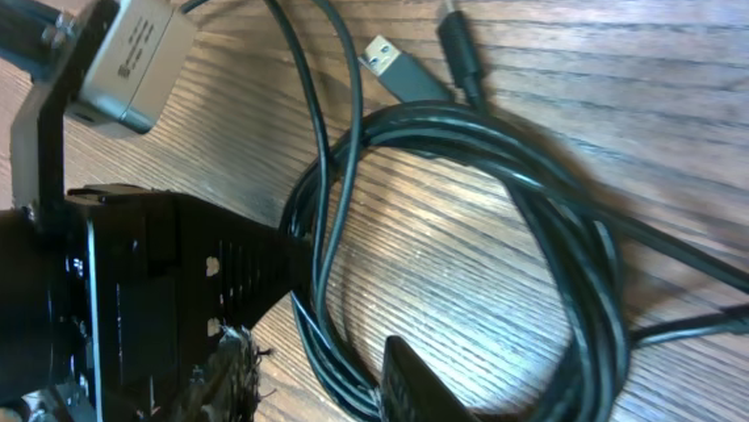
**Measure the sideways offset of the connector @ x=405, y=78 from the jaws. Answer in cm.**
right by 2.9 centimetres

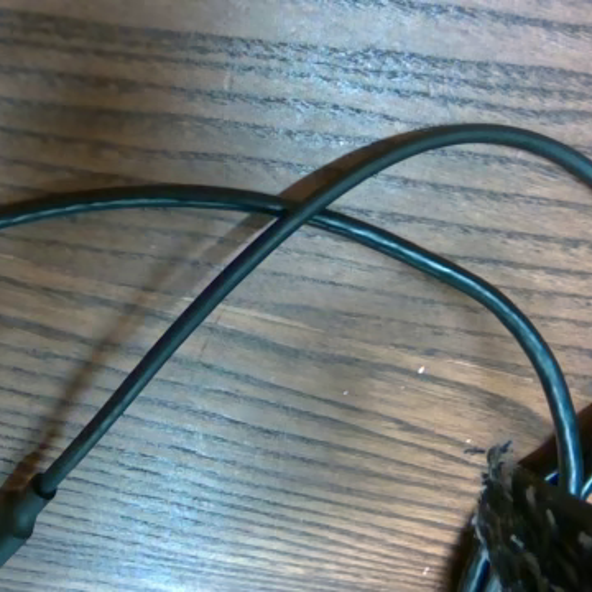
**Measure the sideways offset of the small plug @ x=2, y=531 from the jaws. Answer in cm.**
left by 5.0 centimetres

